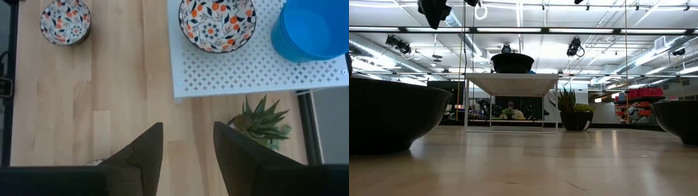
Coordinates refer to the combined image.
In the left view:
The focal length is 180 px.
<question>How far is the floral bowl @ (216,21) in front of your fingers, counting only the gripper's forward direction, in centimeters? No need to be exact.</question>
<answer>~25 centimeters</answer>
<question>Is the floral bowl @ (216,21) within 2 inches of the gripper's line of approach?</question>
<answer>no</answer>
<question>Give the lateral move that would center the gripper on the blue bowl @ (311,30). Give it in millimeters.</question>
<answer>239 millimeters to the right</answer>
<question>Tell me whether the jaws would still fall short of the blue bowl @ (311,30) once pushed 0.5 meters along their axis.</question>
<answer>no</answer>
